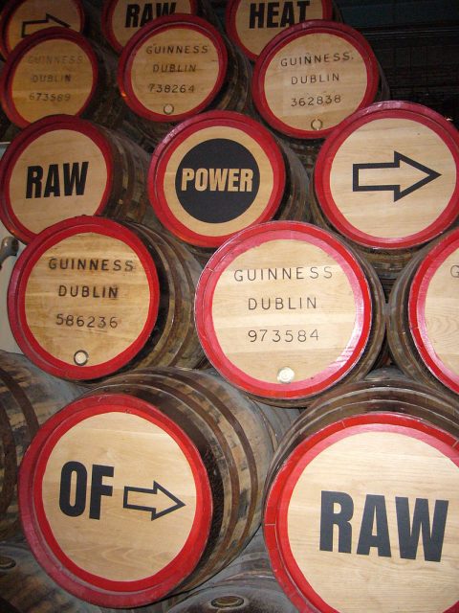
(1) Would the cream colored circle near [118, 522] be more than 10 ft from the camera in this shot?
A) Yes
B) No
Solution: B)
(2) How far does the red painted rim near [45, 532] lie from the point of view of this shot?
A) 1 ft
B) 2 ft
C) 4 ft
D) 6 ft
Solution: D)
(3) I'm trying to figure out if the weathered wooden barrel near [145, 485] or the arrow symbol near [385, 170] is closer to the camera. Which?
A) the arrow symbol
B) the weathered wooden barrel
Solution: B)
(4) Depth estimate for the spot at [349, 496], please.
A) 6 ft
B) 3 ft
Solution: A)
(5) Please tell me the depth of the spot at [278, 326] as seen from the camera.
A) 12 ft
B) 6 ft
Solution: B)
